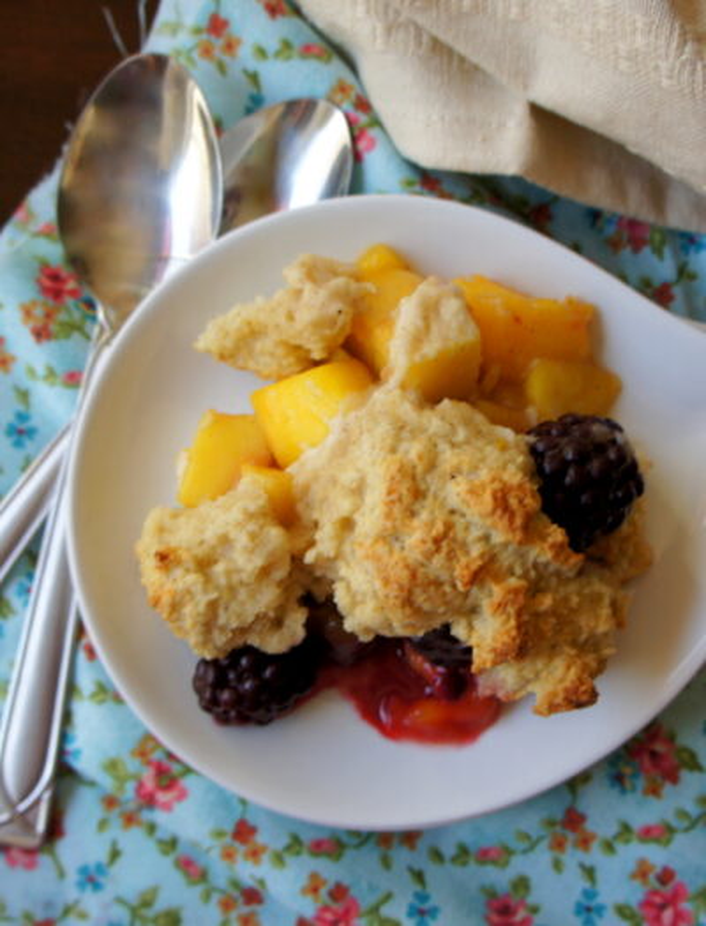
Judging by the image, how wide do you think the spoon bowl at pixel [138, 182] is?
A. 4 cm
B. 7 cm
A

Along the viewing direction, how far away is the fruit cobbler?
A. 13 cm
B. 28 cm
B

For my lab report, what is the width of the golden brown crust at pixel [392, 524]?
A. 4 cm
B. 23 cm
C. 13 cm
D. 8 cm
D

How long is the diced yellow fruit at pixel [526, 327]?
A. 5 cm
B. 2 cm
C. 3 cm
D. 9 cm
C

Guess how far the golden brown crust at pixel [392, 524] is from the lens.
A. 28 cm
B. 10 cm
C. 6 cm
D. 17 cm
A

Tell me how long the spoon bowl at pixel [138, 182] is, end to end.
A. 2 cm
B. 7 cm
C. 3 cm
B

